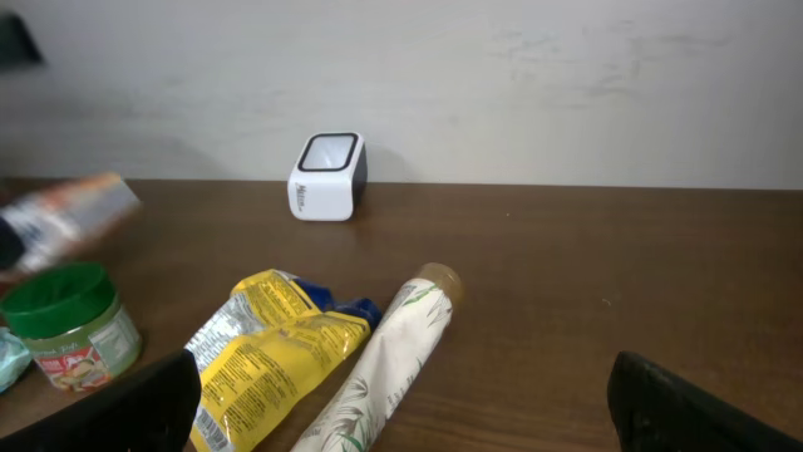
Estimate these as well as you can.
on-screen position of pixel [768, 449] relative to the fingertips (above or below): below
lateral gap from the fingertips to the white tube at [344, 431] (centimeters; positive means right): -3
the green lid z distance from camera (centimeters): 30
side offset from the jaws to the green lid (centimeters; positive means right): -25
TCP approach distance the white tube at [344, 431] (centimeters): 8
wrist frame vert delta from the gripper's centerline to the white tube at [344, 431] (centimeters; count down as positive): +12
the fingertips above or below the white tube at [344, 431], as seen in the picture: above
